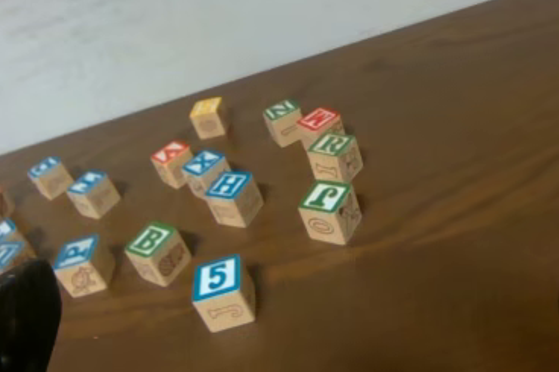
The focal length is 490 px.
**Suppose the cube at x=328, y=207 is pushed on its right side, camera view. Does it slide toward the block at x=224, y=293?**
Yes.

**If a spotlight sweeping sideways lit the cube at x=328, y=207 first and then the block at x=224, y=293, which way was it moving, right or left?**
Left.

